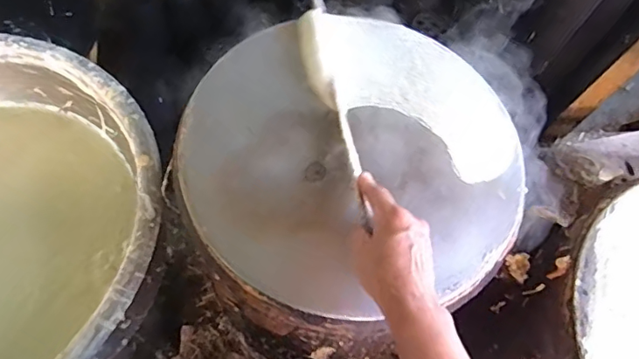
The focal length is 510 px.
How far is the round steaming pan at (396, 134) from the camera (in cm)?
55.3
